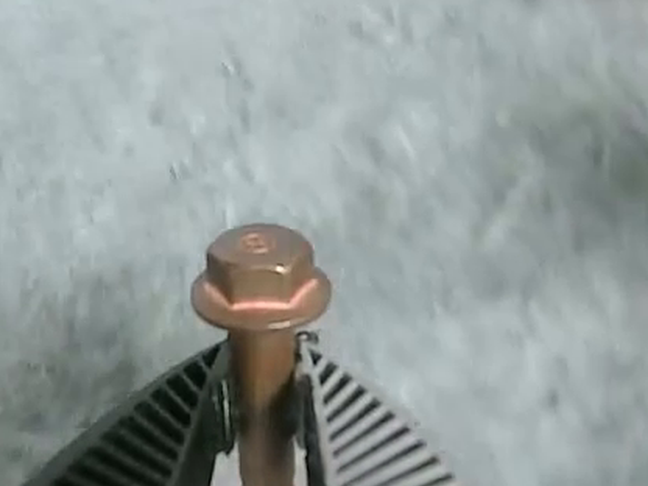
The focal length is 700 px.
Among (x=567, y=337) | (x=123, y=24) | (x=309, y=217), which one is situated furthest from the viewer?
(x=123, y=24)

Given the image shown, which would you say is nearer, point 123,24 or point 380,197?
point 380,197

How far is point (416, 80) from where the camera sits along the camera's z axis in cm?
23.9

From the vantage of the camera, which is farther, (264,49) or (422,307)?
(264,49)

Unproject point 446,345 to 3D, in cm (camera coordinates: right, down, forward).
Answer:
(3.7, 3.1, 21.5)

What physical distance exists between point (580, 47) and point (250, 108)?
10.9 cm

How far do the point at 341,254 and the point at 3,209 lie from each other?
0.411 ft

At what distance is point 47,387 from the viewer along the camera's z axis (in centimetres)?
22.8

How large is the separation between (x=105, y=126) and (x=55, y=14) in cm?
5.5

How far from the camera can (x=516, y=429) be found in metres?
0.206

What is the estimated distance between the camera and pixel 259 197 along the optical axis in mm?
236

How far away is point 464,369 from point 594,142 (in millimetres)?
81

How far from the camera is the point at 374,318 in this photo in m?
0.220

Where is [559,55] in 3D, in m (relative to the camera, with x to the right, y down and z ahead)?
(0.075, -0.060, 0.234)

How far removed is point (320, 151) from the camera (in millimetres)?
237

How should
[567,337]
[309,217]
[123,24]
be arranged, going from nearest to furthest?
[567,337] < [309,217] < [123,24]

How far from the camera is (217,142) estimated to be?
244 millimetres

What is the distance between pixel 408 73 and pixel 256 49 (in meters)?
0.055

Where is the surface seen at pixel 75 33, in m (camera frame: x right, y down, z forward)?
(-0.095, -0.080, 0.264)

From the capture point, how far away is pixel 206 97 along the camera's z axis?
24.9cm

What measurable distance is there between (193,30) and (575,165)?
0.140m

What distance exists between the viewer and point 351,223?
0.229 metres
